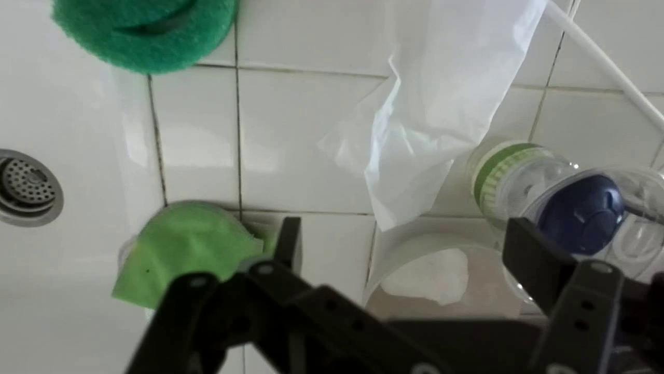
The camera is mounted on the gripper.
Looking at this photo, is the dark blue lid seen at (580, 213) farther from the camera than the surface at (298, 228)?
yes
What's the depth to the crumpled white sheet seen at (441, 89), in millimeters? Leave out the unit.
258
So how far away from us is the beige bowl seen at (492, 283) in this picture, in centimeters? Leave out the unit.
30.8
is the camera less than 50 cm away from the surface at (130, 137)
yes
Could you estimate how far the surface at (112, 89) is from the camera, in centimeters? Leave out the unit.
25.9
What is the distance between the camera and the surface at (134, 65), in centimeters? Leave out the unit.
21.4
